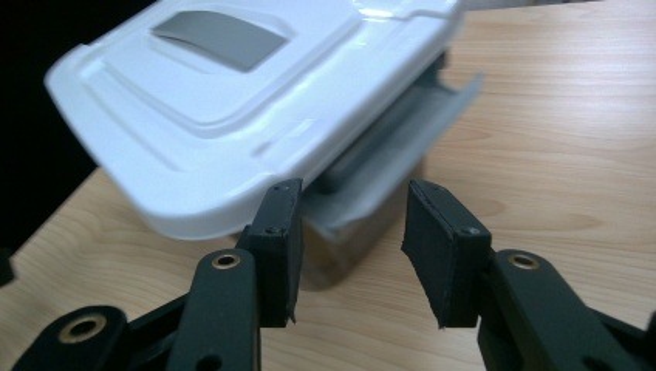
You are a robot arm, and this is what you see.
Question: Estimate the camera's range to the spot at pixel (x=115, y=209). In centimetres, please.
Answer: 33.0 centimetres.

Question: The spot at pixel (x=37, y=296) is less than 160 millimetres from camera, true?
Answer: No.

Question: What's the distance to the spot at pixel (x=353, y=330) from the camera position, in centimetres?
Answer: 19.6 centimetres.

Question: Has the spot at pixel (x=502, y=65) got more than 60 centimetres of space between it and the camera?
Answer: No.

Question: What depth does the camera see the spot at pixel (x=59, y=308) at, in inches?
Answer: 10.7 inches.

